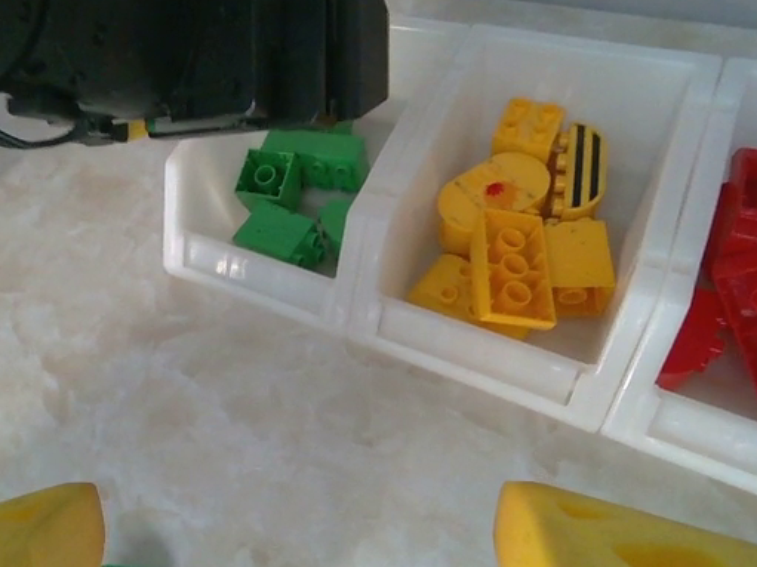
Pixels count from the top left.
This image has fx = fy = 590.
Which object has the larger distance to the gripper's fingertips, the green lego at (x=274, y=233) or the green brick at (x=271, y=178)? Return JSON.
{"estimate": "green brick"}
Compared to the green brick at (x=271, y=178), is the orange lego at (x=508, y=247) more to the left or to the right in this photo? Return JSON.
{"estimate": "right"}
